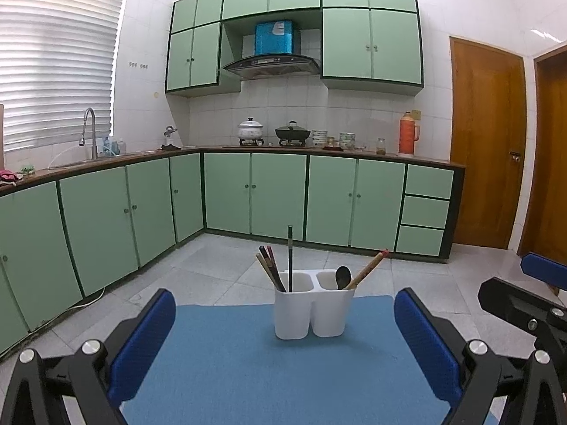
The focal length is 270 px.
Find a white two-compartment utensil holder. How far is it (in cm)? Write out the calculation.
Pixel: (316, 303)
Endpoints: (273, 305), (350, 303)
Span in pixels = √((350 - 273)² + (305 - 303)²) = 77 px
Physical span ≈ 14.2 cm
Distance from the camera = focal length · physical span / span in pixels = 270 · 14.2 / 77 = 49.8 cm
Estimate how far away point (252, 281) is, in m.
1.640
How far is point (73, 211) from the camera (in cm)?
108.3
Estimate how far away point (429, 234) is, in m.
1.829
